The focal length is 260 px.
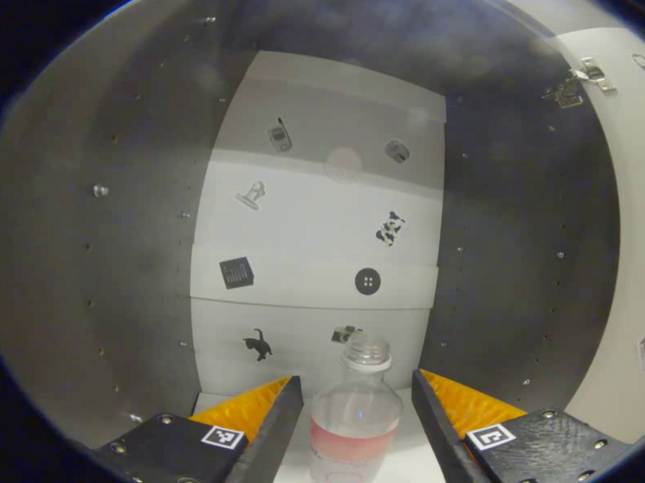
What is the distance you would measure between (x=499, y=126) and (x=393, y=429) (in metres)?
0.428

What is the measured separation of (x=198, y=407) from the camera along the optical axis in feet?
0.870

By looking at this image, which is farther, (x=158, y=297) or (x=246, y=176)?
(x=246, y=176)

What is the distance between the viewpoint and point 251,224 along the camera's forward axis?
0.338 m

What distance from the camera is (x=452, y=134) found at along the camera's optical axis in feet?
1.289

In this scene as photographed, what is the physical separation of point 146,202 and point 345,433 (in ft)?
0.784

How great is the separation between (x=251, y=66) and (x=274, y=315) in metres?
0.467

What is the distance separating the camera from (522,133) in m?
0.236

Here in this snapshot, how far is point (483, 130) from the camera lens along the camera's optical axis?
1.026ft

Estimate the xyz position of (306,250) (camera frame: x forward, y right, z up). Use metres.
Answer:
(0.354, -0.022, -0.014)

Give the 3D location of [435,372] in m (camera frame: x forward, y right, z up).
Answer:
(0.348, 0.180, -0.249)

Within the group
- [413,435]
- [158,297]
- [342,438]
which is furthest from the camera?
[413,435]

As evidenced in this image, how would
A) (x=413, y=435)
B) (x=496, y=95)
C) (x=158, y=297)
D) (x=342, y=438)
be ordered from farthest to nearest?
(x=496, y=95) → (x=413, y=435) → (x=158, y=297) → (x=342, y=438)

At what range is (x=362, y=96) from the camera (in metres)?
0.384

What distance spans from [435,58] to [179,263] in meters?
0.497

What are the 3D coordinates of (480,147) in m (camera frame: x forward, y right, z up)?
(0.321, 0.239, 0.169)

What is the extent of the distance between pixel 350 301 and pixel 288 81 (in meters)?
0.418

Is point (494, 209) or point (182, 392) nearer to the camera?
point (182, 392)

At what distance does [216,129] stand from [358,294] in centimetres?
34.1

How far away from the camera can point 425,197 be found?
0.401 metres

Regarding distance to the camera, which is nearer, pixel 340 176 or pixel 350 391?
pixel 350 391

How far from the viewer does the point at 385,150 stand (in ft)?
1.276

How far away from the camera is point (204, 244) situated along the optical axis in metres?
0.322
